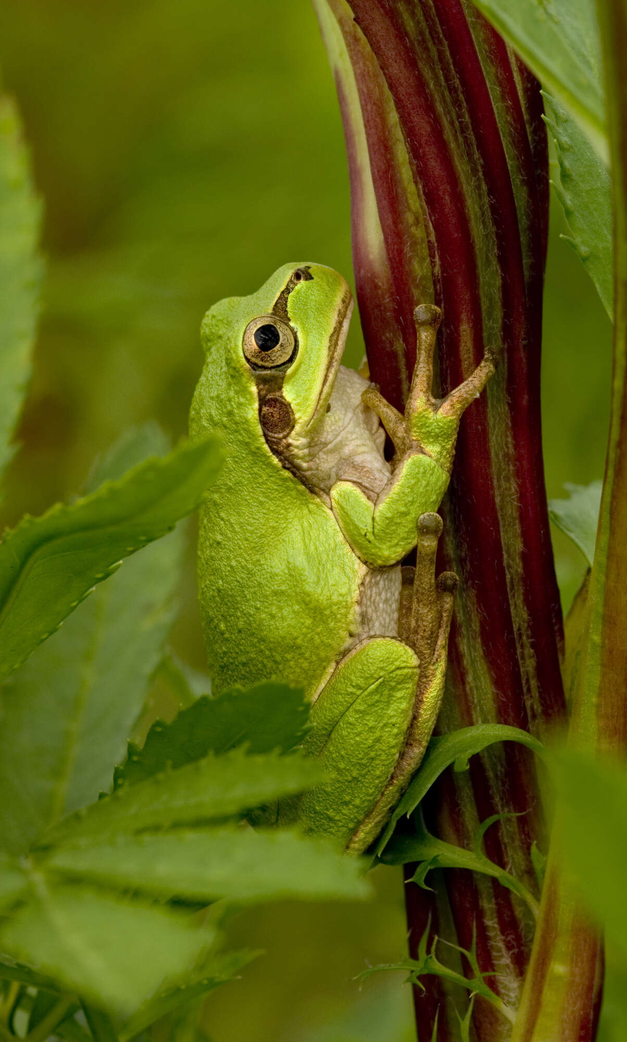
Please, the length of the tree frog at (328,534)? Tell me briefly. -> Probably 3.6 centimeters.
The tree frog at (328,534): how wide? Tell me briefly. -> Something like 1.5 centimeters.
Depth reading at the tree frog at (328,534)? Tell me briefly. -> 8.9 centimeters from the camera.
